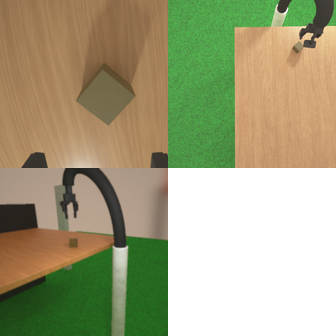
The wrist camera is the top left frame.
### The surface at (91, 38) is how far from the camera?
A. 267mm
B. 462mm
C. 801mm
A

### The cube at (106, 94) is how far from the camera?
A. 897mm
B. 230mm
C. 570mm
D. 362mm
B

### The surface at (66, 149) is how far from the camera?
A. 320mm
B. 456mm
A

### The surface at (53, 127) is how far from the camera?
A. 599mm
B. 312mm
B

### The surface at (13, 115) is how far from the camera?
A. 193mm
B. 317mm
B

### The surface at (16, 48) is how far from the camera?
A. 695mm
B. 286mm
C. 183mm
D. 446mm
B

